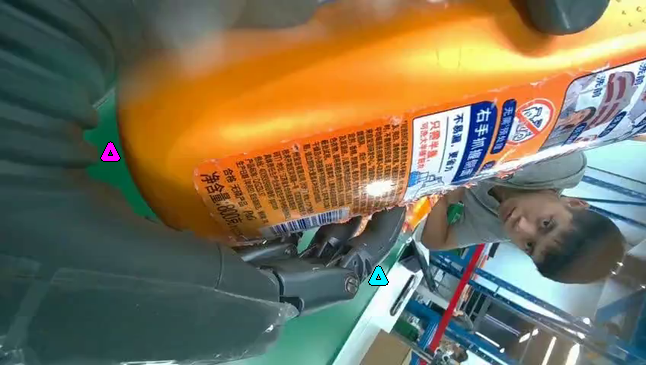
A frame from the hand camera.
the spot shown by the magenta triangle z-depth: 0.212 metres
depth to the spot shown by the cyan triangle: 0.844 metres
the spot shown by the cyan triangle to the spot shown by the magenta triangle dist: 0.737 metres
